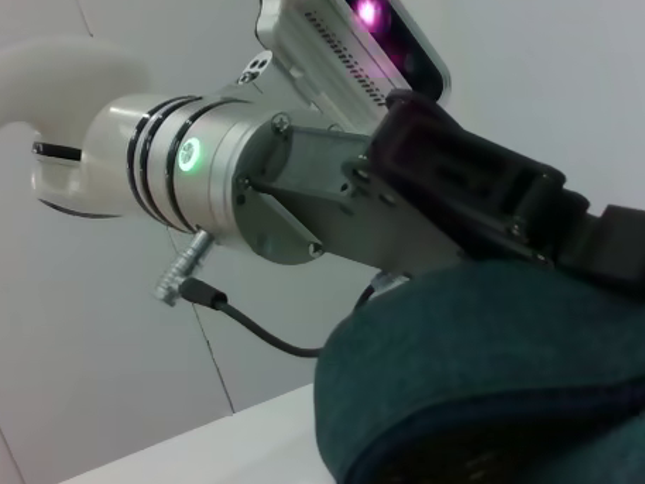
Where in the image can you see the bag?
(549,385)

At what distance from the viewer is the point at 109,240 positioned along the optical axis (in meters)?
1.248

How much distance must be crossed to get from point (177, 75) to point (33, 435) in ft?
1.909

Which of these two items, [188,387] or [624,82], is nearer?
[624,82]

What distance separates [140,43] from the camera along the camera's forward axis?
3.861 feet

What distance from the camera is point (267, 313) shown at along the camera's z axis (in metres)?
1.336

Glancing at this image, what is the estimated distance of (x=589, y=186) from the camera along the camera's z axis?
0.752m

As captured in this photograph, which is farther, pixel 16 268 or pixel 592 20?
pixel 16 268

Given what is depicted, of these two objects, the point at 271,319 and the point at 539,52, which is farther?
the point at 271,319

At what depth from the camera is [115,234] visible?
1247mm

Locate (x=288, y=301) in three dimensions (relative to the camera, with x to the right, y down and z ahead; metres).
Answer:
(-0.053, 0.093, 1.335)

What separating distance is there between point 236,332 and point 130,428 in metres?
0.221

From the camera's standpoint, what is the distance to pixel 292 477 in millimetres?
547

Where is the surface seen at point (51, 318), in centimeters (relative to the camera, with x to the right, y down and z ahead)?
(-39.7, 11.2, 126.2)

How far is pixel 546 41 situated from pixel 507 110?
0.112 m

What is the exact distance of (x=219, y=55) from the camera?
1.200 m

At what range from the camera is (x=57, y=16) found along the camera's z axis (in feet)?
3.772

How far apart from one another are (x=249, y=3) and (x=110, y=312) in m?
0.491
